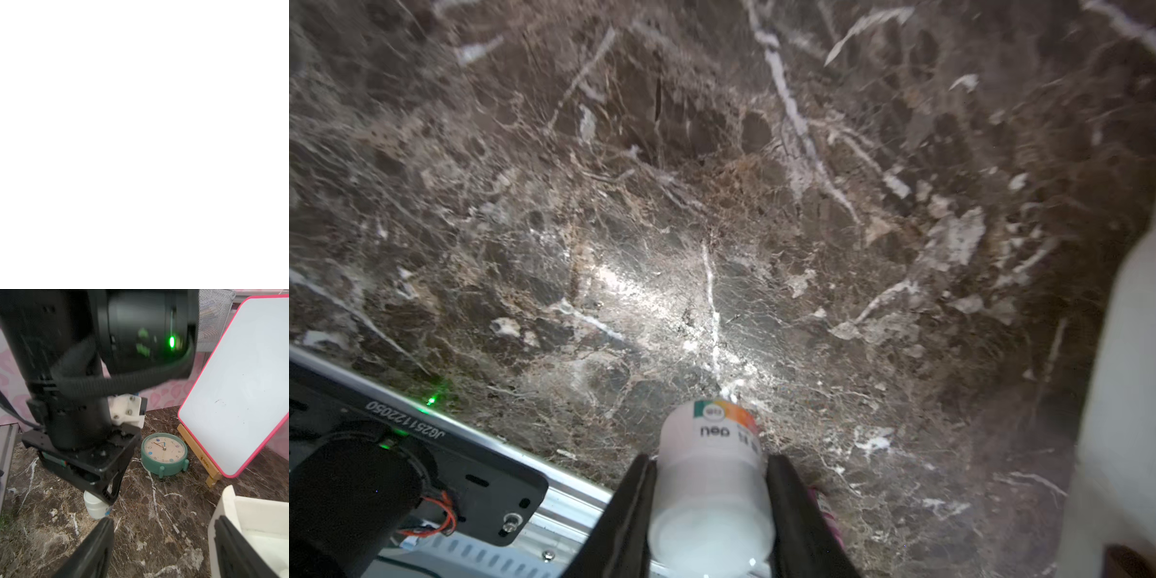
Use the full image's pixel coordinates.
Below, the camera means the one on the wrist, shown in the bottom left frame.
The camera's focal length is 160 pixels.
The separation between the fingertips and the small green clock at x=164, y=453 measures 13 inches.
